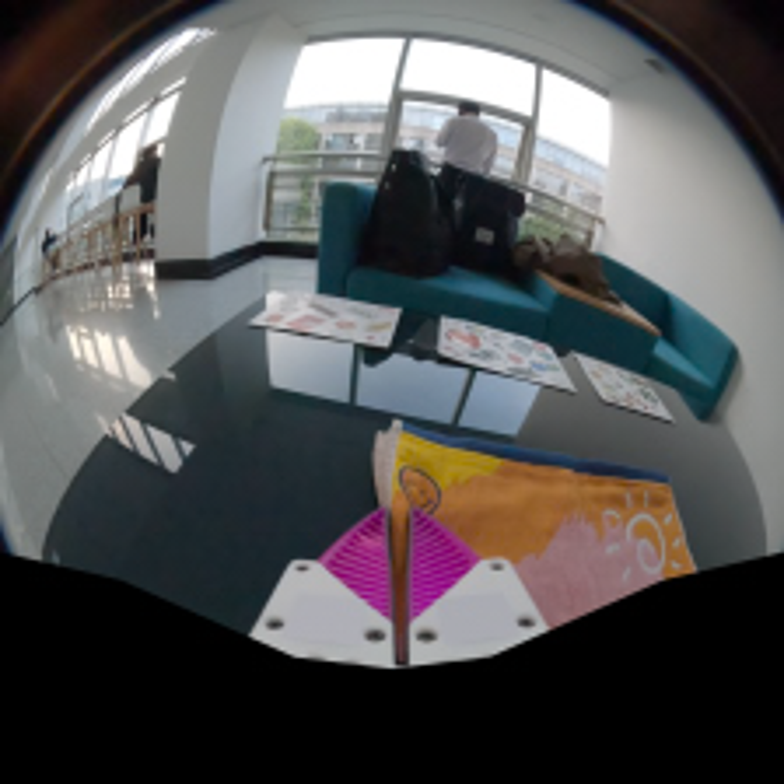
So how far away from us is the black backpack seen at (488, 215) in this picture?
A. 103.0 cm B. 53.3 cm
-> A. 103.0 cm
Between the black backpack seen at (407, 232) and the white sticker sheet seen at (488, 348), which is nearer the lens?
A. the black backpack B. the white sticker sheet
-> B. the white sticker sheet
